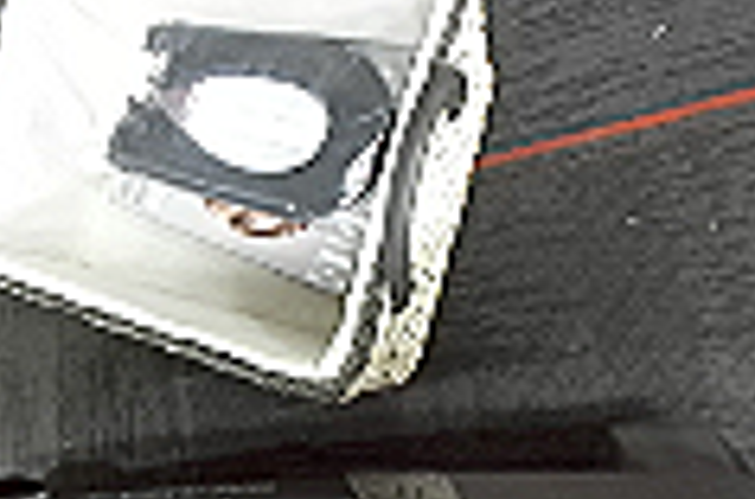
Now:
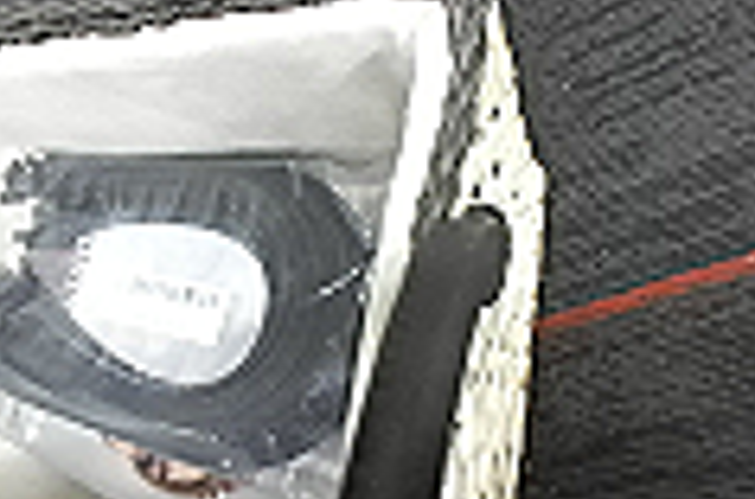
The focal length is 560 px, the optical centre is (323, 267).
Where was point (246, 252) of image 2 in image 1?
[315, 98]
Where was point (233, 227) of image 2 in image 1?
[310, 82]
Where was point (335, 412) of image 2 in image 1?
[364, 182]
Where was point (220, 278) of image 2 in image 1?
[297, 113]
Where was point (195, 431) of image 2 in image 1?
[277, 197]
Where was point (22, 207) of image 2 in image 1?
[157, 57]
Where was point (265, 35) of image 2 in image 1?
out of view
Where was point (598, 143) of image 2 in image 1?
[527, 60]
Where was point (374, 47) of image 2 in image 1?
out of view
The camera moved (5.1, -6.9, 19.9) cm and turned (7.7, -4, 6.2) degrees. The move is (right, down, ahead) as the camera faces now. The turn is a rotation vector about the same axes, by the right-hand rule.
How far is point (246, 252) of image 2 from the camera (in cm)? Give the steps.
Same point in image 1: (315, 98)
Lens distortion: small
With the camera's turn undone = (315, 98) rotated by (-7.7, 4, -6.2) degrees = (340, 177)
Shift in x = 340 - 246 = 94 px
Pixels from centre = 340 - 323 = 17 px
Depth = (focal length * move right - pixels from centre * move ahead) / shift = (560 * 5.1 - 17 * 19.9) / 94 = (2856 - 338.3) / 94 = 2517.7 / 94 = 26.8 cm
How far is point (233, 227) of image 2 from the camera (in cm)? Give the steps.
Same point in image 1: (310, 82)
Lens distortion: small
With the camera's turn undone = (310, 82) rotated by (-7.7, 4, -6.2) degrees = (334, 163)
Shift in x = 334 - 233 = 101 px
Pixels from centre = 334 - 323 = 11 px
Depth = (focal length * move right - pixels from centre * move ahead) / shift = (560 * 5.1 - 11 * 19.9) / 101 = (2856 - 218.9) / 101 = 2637.1 / 101 = 26.1 cm
